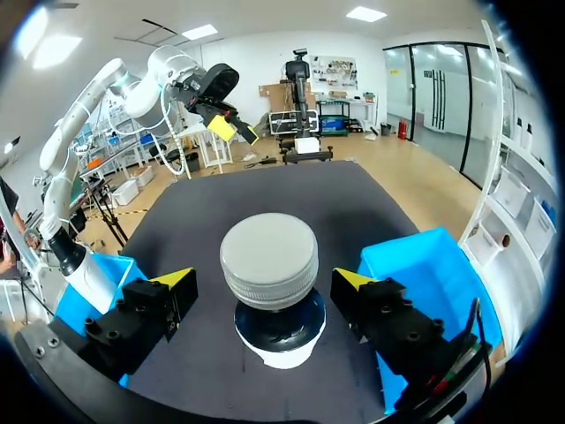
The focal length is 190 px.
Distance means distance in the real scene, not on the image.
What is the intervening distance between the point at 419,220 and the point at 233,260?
1831 mm

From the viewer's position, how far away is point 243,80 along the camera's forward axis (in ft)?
10.670

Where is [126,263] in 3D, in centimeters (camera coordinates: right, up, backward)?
(-23.8, -9.3, -22.6)

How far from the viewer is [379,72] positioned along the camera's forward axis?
10.053ft

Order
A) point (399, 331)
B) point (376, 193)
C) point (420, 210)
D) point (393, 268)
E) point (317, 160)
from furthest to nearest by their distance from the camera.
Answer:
point (317, 160), point (420, 210), point (376, 193), point (393, 268), point (399, 331)

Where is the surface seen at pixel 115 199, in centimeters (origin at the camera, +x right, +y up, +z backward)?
(-233.0, 11.4, -204.4)

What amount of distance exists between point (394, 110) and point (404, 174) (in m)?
2.653

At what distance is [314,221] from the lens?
0.375 metres

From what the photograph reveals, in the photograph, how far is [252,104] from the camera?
3551mm

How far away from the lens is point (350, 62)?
300.9 centimetres

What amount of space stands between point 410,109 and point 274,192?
4.296 m

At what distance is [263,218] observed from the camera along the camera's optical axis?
8.5cm

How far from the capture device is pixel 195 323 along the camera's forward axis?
0.704 ft

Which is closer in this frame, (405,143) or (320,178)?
(320,178)

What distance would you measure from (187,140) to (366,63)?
14.543 ft

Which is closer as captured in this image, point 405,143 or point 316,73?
point 405,143

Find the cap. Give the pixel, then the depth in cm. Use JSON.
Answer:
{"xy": [269, 257], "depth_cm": 6.9}

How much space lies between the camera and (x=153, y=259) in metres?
0.323
